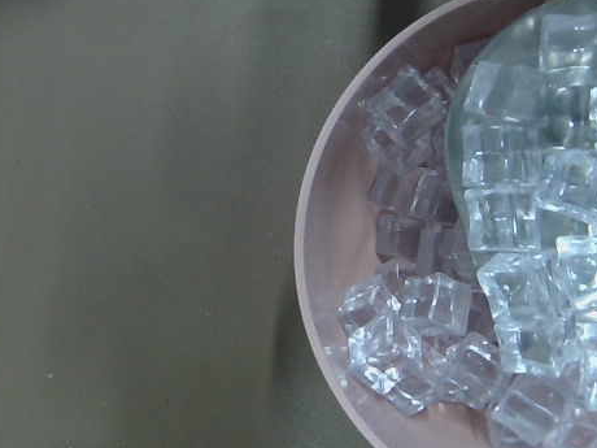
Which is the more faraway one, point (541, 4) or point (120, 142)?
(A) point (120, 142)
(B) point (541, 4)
A
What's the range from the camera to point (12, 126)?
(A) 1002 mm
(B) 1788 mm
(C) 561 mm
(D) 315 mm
D
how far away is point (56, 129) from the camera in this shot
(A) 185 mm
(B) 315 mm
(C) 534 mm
B
